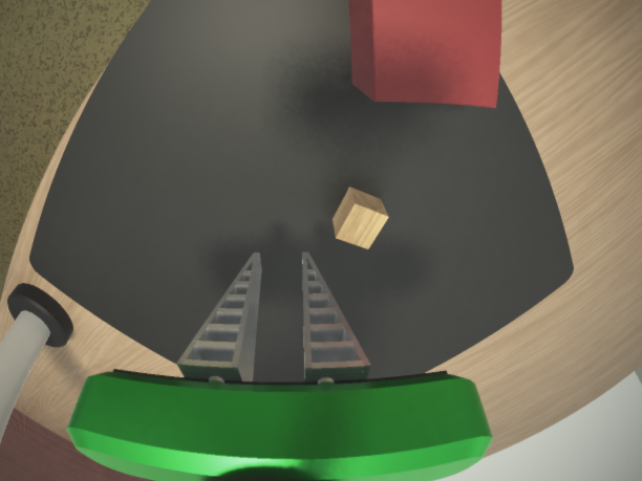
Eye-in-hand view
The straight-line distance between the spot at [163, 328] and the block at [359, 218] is 219 mm.
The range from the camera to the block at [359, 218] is 188 mm.
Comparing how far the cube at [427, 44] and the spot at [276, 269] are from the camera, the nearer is the cube at [427, 44].
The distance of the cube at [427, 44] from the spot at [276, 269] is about 182 mm.
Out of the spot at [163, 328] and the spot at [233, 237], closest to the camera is the spot at [233, 237].
